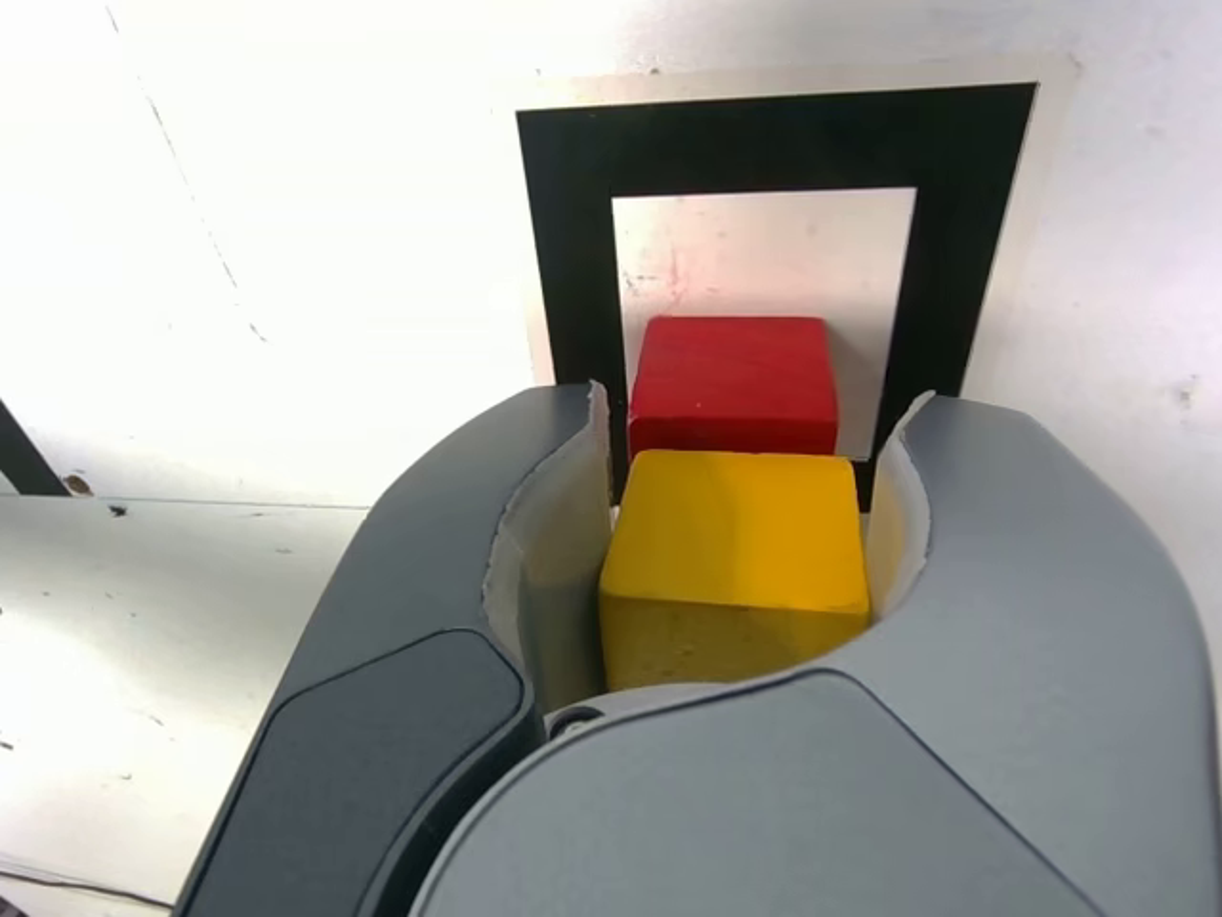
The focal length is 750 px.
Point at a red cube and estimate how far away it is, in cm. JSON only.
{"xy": [736, 384], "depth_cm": 14.9}
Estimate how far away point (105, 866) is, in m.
0.47
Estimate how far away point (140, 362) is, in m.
0.20
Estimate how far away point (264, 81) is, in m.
0.15
